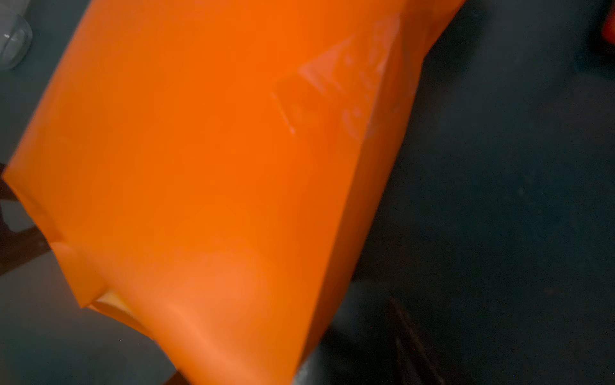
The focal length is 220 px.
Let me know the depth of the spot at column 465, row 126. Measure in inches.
Approximately 4.2 in
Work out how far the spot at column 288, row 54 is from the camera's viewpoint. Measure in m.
Approximately 0.047 m
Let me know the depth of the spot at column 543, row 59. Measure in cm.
Approximately 10.3 cm
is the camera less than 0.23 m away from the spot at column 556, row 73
Yes
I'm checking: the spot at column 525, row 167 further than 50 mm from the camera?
Yes
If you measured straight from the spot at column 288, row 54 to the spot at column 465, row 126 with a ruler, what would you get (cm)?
Approximately 10.1 cm
